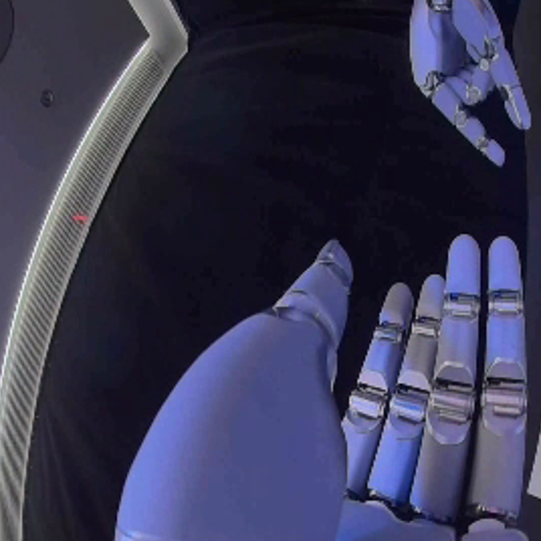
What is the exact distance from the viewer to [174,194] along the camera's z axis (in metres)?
0.972

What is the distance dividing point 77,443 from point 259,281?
0.852 m

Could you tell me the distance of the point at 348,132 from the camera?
81.1 cm

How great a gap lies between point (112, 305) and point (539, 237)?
116.2 centimetres

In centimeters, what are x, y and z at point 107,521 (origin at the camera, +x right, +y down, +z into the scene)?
(-57.9, 62.8, 66.0)

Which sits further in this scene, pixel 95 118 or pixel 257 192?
pixel 95 118

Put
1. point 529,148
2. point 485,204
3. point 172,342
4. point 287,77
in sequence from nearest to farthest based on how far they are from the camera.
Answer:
point 529,148
point 485,204
point 172,342
point 287,77

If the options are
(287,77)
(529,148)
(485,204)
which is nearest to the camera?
(529,148)

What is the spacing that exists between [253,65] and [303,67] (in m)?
0.247

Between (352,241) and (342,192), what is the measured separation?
0.131 m

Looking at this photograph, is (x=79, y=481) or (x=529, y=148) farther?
(x=79, y=481)

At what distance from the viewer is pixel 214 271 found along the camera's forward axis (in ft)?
2.597

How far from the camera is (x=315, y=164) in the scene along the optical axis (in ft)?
2.642

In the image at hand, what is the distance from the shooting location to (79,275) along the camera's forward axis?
3.508 ft

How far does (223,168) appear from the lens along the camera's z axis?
92.8 centimetres

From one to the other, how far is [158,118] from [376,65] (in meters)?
0.977

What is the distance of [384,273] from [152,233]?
2.564ft

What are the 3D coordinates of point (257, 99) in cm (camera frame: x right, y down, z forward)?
(-6.2, -53.3, 100.8)

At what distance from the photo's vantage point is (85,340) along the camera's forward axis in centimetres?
92.7

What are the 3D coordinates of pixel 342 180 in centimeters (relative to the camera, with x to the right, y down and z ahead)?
(19.8, -21.1, 75.6)

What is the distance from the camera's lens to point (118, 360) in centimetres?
82.8

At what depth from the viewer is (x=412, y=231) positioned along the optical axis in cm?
63.4

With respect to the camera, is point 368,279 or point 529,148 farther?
point 368,279
